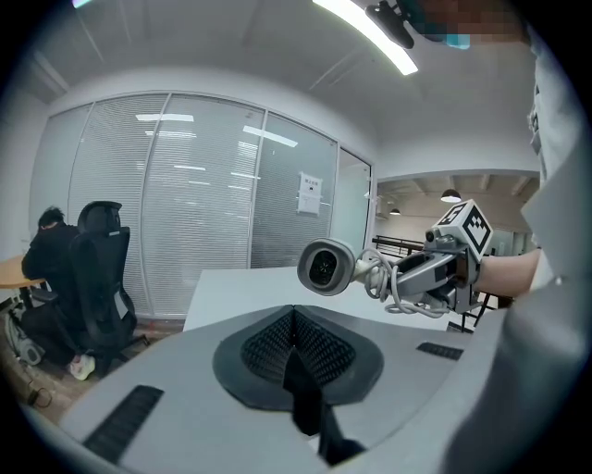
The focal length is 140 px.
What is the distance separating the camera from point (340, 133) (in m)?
1.815

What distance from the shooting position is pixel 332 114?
170.1 centimetres

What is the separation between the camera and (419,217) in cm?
261.6

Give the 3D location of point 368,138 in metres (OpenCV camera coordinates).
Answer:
(1.410, -1.881, 2.133)

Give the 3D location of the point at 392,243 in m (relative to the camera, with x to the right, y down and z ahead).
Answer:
(1.742, 0.115, 2.172)

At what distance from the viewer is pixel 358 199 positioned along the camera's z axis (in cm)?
219.7

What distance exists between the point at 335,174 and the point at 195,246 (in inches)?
75.88

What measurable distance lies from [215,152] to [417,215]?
13.133ft

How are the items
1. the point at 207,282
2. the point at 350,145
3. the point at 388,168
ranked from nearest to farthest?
the point at 207,282 < the point at 350,145 < the point at 388,168

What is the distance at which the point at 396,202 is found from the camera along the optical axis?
10.122 ft

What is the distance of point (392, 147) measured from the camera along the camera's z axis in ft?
6.715

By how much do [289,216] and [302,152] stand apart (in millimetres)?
821

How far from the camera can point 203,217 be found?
1172mm

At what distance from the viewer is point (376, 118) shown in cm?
222.2

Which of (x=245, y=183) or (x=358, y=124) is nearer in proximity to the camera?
(x=245, y=183)

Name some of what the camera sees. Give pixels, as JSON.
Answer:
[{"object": "black cloth", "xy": [304, 408]}]

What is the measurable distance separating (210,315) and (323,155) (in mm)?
2023

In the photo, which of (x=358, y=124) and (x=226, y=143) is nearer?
(x=226, y=143)
